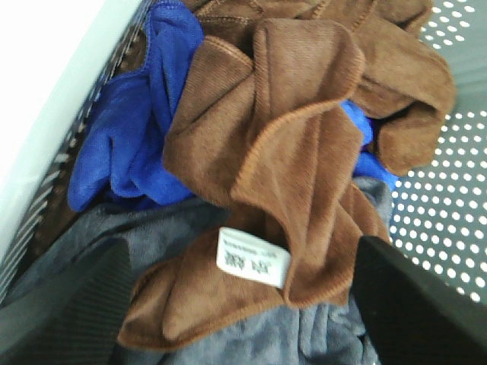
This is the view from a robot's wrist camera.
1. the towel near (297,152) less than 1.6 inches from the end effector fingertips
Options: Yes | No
No
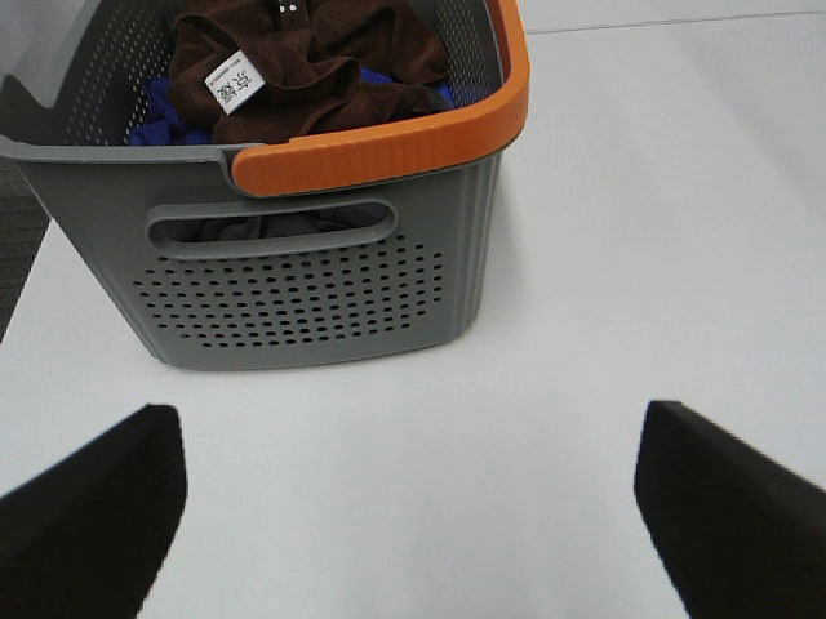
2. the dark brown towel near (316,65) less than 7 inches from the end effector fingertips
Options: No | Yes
No
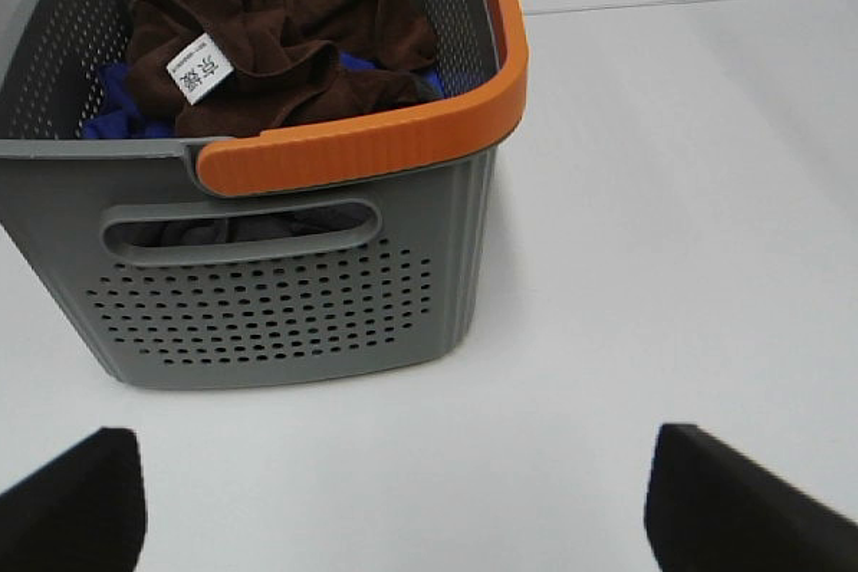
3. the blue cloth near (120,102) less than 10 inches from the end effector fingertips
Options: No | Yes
No
